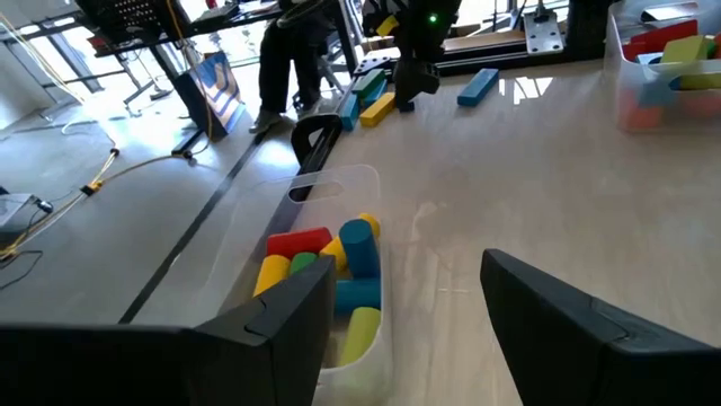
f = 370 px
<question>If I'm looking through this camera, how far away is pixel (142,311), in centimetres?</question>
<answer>163.0 centimetres.</answer>
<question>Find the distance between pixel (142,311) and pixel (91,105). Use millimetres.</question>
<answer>3265 millimetres.</answer>
